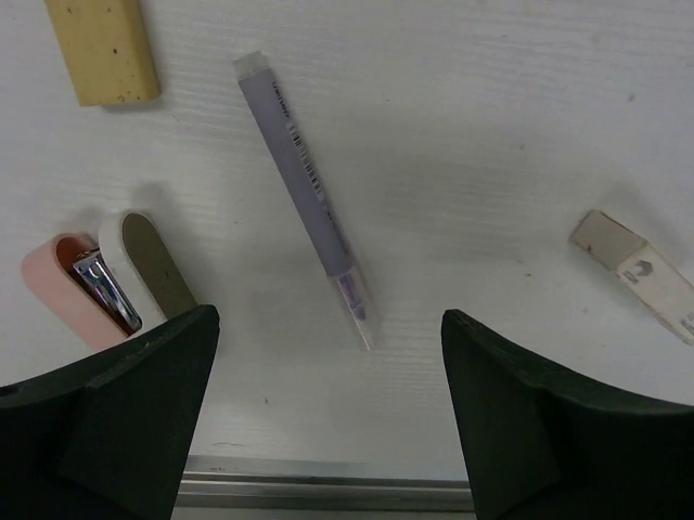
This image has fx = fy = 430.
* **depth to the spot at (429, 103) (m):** 0.143
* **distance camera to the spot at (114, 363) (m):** 0.092
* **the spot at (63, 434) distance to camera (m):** 0.069
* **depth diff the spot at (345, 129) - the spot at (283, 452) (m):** -0.073
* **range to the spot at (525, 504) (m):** 0.081
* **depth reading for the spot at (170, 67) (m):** 0.134
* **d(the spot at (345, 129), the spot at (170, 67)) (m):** 0.059
